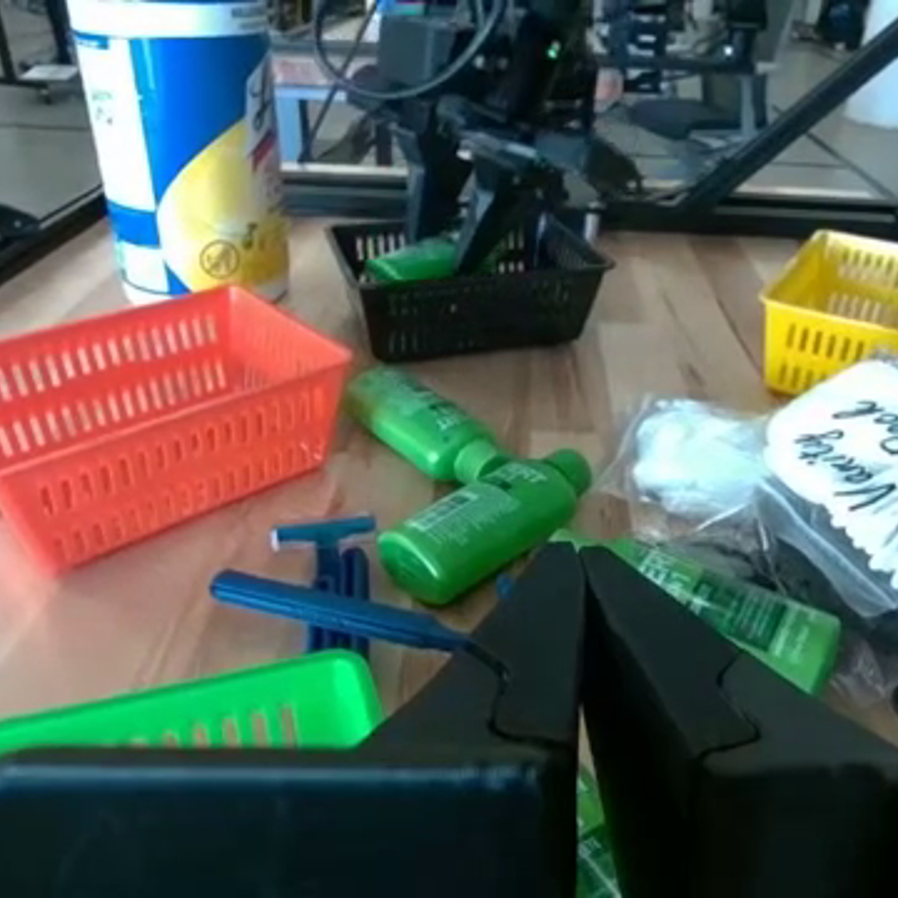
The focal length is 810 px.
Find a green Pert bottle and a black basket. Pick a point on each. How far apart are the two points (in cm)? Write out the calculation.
Green Pert bottle: pixel (422, 425), depth: about 37.6 cm
Black basket: pixel (515, 308), depth: about 47.4 cm
Difference in the image plane: about 8.5 cm
Depth difference = 47.4 - 37.6 = 9.8 cm
Distance = sqrt(difference in the image plane^2 + depth difference^2) = sqrt(8.5^2 + 9.8^2) = 13.0 cm
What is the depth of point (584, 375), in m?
0.476
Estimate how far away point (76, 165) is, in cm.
383.9
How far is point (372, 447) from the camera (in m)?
0.400
